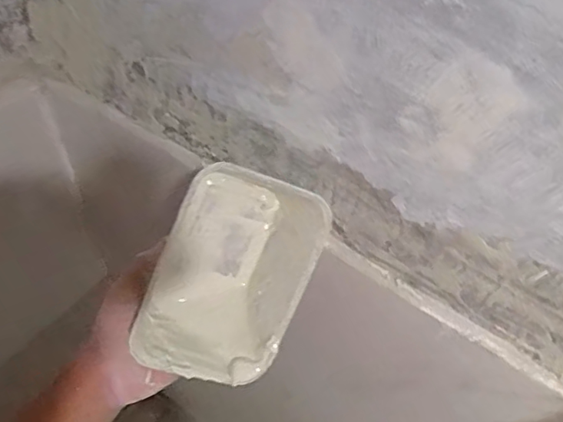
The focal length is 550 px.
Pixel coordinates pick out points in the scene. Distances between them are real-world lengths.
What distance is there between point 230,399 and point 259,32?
1.202m

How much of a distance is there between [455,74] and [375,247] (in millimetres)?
210

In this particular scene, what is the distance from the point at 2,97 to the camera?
0.644 m

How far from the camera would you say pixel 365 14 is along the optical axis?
360mm

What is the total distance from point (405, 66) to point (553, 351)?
0.909 ft

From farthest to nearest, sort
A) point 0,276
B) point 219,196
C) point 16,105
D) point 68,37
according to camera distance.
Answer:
point 0,276 > point 16,105 > point 68,37 > point 219,196

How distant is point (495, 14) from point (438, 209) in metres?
0.165

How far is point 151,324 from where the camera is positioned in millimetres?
472

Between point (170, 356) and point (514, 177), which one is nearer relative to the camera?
point (514, 177)

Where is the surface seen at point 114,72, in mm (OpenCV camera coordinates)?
(-174, -145, 578)

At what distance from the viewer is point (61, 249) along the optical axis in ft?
3.043

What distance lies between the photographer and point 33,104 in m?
0.672

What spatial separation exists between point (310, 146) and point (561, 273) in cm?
22.0

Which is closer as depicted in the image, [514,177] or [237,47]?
[514,177]

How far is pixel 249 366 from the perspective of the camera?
1.543ft

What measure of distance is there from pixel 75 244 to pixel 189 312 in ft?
1.658

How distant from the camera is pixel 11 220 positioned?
0.910 m

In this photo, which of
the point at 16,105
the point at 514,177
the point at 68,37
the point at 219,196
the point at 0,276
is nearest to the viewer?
the point at 514,177

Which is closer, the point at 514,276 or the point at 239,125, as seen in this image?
the point at 514,276

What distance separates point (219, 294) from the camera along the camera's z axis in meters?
0.505

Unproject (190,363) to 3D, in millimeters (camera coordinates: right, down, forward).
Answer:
(-75, 126, 456)

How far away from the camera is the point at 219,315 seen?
0.498 metres

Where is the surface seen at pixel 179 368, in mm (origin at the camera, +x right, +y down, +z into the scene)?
(-83, 128, 448)
